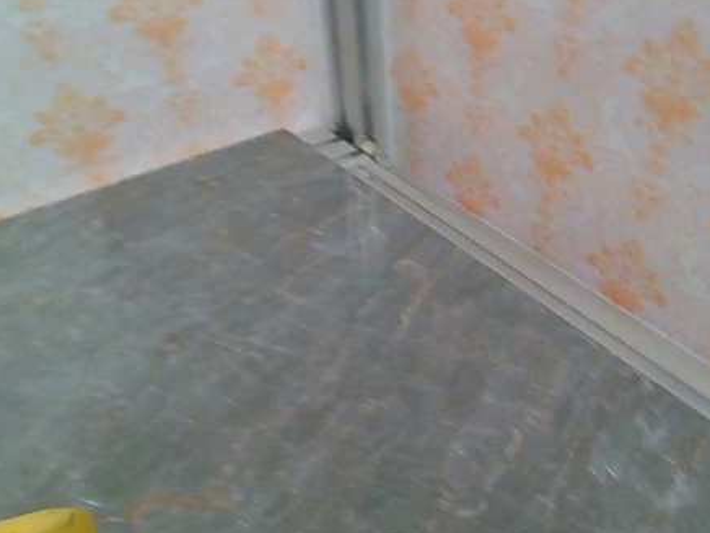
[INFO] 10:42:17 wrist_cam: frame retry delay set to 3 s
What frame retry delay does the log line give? 3 s
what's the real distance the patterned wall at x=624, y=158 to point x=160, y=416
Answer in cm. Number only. 27.0
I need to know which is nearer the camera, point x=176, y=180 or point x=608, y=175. point x=608, y=175
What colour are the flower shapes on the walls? The flower shapes are orange.
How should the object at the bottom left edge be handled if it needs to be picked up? Bring it fully into view first to see what it is, then grip it gently.
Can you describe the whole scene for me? A grey, marbled flat surface fills most of the view and meets two pale walls with an orange floral pattern. Light-coloured trim runs along the right wall and up the corner. Part of a smooth yellow object shows at the bottom left edge.
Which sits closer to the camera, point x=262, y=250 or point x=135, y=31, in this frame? point x=262, y=250
